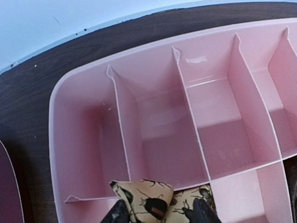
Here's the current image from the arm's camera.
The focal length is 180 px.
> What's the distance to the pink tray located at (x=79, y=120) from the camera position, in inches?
about 8.0 inches
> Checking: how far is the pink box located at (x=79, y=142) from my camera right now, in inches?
about 7.5 inches
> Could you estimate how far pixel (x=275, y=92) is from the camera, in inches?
about 7.5 inches
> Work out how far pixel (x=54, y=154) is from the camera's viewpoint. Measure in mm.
about 149 millimeters
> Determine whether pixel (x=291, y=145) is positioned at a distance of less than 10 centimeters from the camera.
no
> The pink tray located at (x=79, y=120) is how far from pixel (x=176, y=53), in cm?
about 13.2 centimeters
